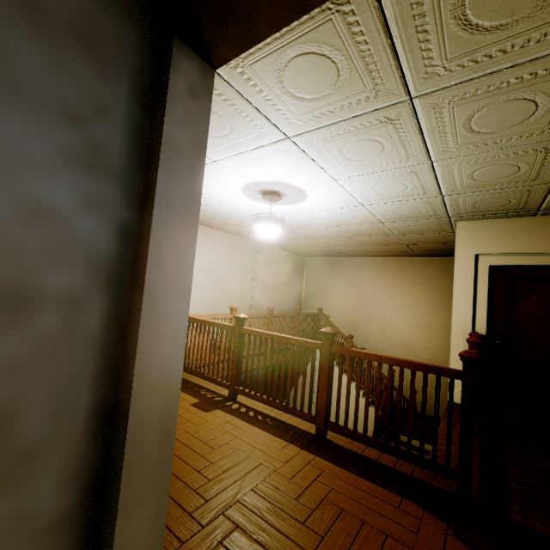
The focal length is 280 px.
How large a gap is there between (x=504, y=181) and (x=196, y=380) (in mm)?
4601

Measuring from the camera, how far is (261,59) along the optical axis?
166 cm

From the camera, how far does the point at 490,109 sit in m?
1.90

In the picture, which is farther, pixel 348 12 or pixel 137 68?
pixel 348 12

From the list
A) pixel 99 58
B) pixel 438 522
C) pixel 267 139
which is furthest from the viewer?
pixel 267 139

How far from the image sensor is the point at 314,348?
2.88m

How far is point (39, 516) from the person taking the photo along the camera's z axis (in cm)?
63

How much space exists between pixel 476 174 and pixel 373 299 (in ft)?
19.8

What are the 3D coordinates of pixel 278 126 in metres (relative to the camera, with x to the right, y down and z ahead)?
(0.03, -1.25, 2.31)

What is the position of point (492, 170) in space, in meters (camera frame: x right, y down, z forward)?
(2.15, -1.03, 2.72)

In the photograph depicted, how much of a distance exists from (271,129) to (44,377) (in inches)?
91.9

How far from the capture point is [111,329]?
0.74 m

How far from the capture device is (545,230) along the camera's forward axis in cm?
378

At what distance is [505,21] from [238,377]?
368cm

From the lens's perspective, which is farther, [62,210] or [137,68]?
[137,68]

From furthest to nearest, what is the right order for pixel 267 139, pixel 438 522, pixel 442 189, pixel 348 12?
pixel 442 189, pixel 267 139, pixel 438 522, pixel 348 12

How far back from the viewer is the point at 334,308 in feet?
30.3

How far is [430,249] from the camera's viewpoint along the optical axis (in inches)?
266

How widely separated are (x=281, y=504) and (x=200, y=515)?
1.73 ft

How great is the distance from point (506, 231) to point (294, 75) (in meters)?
4.02

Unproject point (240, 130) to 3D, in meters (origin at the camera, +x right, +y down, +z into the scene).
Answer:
(-0.31, -1.27, 2.41)

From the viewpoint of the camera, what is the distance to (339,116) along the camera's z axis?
2.11m

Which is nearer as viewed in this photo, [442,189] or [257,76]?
[257,76]
